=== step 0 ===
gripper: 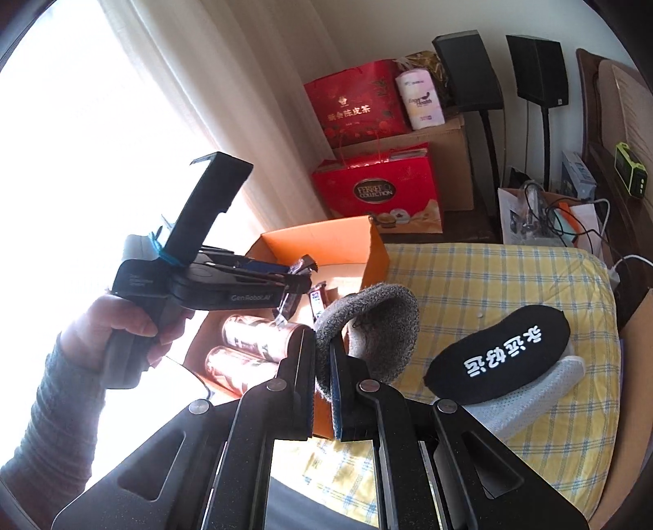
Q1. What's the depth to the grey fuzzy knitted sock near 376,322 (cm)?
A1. Approximately 13.9 centimeters.

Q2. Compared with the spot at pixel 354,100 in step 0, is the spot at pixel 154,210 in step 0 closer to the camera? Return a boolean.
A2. True

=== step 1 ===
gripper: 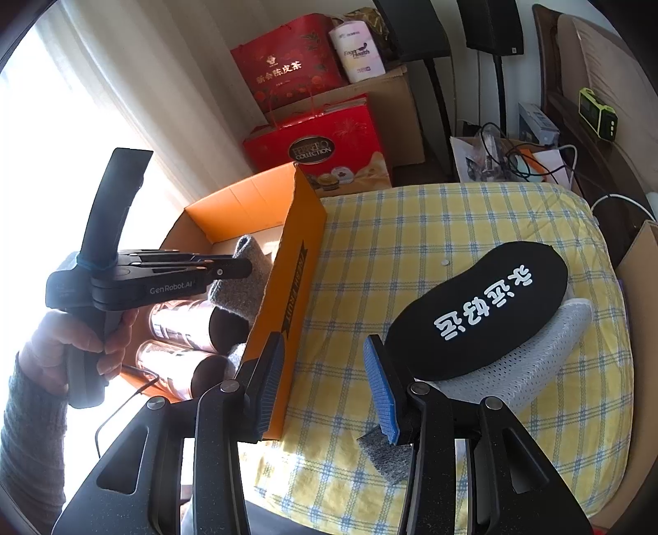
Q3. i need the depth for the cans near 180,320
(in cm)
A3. Approximately 25.9 centimeters.

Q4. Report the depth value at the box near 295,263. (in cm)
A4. Approximately 24.0 centimeters.

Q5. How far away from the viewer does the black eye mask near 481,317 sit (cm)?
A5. Approximately 16.4 centimeters.

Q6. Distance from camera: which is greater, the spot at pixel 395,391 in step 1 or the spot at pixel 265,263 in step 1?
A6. The spot at pixel 265,263 in step 1.

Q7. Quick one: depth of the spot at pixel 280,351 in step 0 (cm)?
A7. Approximately 30.9 centimeters.

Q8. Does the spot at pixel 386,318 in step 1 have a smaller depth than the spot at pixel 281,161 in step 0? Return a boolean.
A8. True

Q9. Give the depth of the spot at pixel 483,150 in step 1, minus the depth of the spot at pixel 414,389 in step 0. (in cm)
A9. 20.3 centimeters.

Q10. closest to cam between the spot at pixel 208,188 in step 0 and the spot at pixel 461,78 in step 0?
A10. The spot at pixel 208,188 in step 0.

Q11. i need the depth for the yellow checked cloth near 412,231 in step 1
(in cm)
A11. Approximately 28.3 centimeters.

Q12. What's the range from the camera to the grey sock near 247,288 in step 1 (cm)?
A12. Approximately 23.0 centimeters.

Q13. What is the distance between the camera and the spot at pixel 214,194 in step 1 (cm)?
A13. Approximately 34.6 centimeters.

